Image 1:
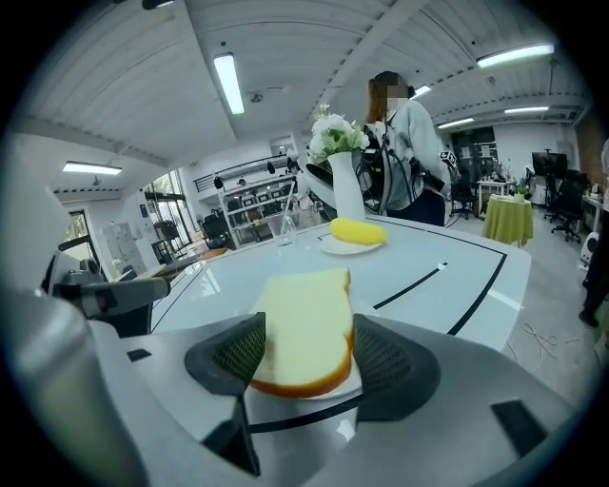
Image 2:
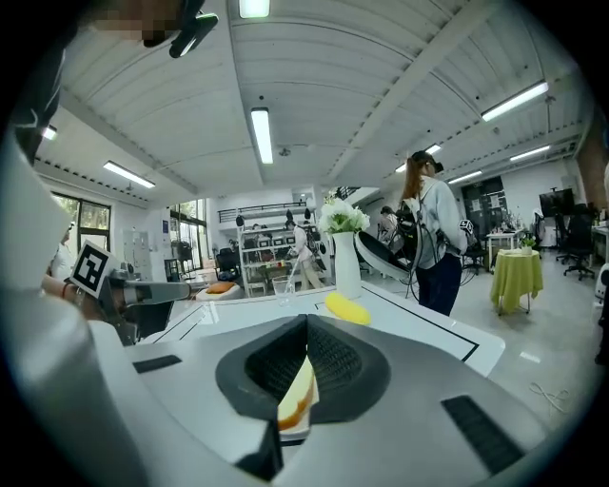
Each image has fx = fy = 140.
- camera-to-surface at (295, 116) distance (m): 1.78
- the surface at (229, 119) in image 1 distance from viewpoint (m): 2.11
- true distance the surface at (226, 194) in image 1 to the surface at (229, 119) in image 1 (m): 1.59
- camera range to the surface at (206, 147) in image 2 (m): 1.98
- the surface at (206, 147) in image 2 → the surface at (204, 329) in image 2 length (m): 2.98
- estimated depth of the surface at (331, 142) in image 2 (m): 2.48
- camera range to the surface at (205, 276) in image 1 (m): 0.38
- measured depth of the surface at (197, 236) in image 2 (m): 5.82
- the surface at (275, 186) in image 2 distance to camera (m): 3.86
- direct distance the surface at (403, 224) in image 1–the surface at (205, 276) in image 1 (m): 0.62
